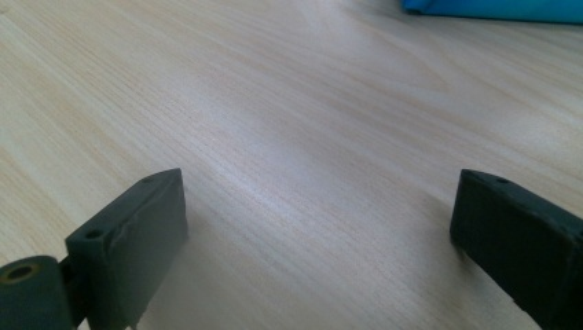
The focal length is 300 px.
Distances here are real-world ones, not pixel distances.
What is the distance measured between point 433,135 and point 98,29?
0.17 metres

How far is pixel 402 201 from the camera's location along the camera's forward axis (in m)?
0.10

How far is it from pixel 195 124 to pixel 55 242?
6.2 cm

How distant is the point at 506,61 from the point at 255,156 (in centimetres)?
12.2

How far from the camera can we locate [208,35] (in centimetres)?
14.5

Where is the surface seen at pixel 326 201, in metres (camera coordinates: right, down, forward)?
(0.012, 0.013, 0.105)

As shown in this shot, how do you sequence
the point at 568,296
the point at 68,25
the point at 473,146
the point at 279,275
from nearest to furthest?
1. the point at 568,296
2. the point at 279,275
3. the point at 473,146
4. the point at 68,25

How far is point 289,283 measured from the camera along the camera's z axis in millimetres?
92

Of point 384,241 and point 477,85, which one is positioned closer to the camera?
point 384,241

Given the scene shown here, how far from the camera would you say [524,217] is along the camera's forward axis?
0.07 meters

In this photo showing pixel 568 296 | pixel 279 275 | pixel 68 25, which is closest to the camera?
pixel 568 296

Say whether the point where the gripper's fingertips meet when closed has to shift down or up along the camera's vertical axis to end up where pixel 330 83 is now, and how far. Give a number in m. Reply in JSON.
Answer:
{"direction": "up", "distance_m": 0.042}

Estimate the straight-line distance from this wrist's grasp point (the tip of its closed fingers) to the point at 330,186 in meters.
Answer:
0.007

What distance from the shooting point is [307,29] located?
146 millimetres

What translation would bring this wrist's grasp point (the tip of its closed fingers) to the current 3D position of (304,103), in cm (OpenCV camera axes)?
(-0.3, -3.2, 1.2)

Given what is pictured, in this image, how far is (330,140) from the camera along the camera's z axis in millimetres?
116

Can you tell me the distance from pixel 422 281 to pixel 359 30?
115mm

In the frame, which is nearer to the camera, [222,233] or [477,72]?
[222,233]

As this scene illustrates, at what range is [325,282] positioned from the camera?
0.303 feet

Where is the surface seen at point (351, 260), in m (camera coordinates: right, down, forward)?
(0.019, 0.031, 0.095)

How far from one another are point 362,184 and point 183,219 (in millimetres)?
62

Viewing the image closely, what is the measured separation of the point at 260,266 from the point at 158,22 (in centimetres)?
13.1

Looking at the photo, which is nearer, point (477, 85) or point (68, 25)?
point (477, 85)

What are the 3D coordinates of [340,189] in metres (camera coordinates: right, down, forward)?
(0.018, 0.009, 0.107)

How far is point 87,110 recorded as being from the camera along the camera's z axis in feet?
0.41

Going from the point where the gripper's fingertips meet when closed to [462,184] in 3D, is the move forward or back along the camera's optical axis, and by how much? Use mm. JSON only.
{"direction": "back", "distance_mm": 31}

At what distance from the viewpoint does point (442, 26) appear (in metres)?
0.15
